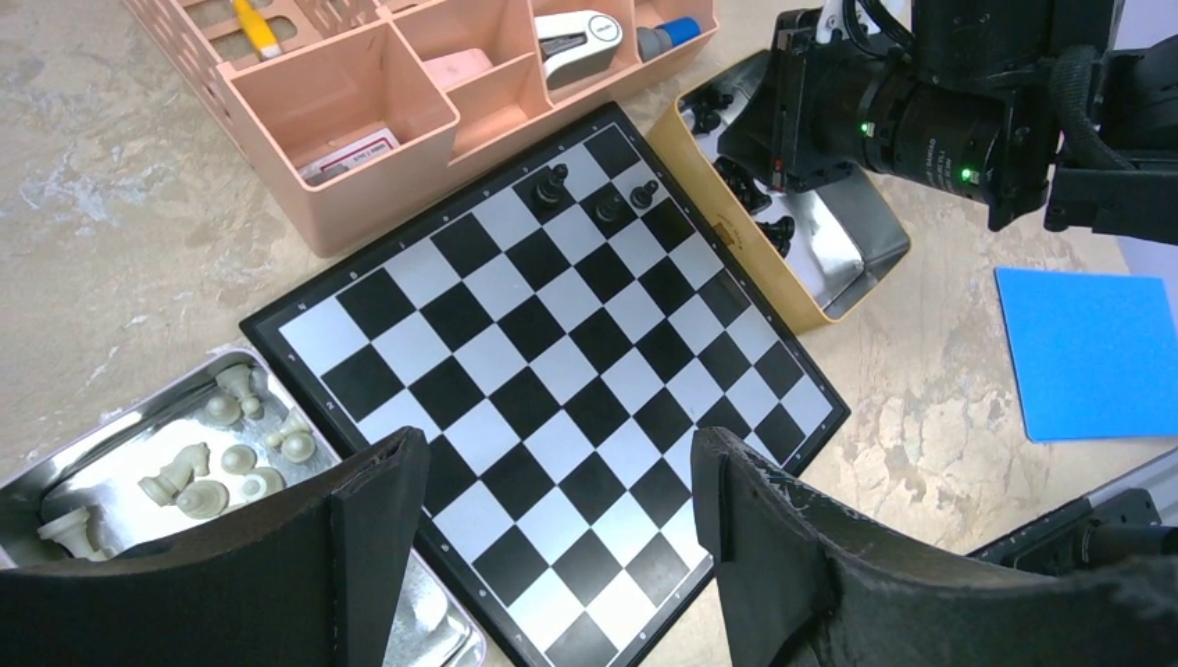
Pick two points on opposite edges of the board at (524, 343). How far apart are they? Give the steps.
Real size ≈ 27.9 cm
Endpoints: (426, 213), (706, 581)
Apparent size = √((706 - 426)² + (581 - 213)²) = 462 px
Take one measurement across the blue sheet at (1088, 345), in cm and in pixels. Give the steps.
Real size ≈ 16.4 cm
Endpoints: (1085, 274), (1093, 438)
Apparent size = √((1093 - 1085)² + (438 - 274)²) = 164 px
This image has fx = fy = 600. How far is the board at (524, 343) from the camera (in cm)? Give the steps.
Depth = focal length × real size / apparent size = 600 × 27.9 / 462 = 36.2 cm
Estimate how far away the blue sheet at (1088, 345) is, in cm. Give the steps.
Depth = focal length × real size / apparent size = 600 × 16.4 / 164 = 60.0 cm
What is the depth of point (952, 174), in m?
0.28
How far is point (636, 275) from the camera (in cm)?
39.4
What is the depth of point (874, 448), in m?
0.46
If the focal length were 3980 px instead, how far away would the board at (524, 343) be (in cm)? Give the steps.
Depth = focal length × real size / apparent size = 3980 × 27.9 / 462 = 240.4 cm
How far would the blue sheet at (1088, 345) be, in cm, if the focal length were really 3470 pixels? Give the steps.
Depth = focal length × real size / apparent size = 3470 × 16.4 / 164 = 347.0 cm
